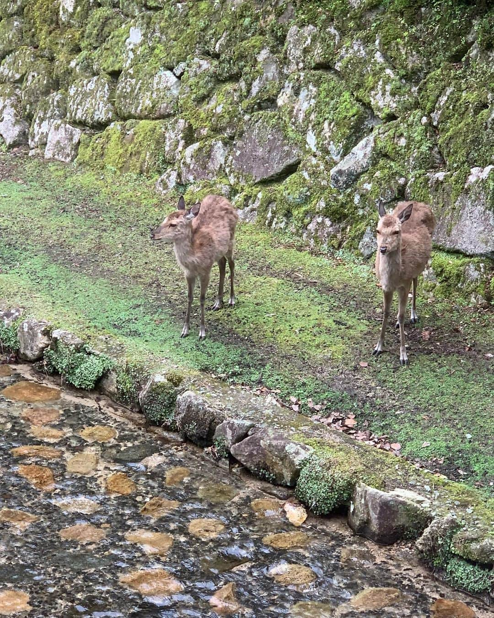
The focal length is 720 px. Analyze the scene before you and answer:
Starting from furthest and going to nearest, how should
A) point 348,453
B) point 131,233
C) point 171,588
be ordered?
point 131,233 > point 348,453 > point 171,588

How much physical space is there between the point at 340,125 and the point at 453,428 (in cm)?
522

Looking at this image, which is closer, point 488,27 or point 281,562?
point 281,562

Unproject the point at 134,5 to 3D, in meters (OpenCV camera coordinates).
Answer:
(-2.03, -5.50, 13.05)

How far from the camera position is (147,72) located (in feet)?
40.7

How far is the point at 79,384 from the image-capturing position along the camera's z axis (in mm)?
6984

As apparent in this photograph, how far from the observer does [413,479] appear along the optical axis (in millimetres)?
5211

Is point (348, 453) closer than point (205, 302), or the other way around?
point (348, 453)

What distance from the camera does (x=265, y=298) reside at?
836cm

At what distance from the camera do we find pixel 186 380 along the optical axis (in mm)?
6461

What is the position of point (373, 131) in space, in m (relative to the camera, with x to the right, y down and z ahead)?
(1.65, -2.32, 9.41)

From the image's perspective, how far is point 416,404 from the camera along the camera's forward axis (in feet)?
20.4

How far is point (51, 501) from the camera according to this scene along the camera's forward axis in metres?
5.36

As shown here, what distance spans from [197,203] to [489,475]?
3.83m

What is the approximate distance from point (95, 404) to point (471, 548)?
145 inches

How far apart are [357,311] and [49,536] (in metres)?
4.31

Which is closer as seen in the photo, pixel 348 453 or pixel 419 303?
pixel 348 453

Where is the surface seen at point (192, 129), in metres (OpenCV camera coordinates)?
(-0.87, -2.87, 11.56)

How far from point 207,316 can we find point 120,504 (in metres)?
2.99

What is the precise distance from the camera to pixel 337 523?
527cm

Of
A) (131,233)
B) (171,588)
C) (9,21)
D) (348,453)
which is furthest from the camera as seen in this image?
(9,21)

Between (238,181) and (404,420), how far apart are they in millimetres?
5719

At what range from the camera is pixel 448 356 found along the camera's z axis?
276 inches
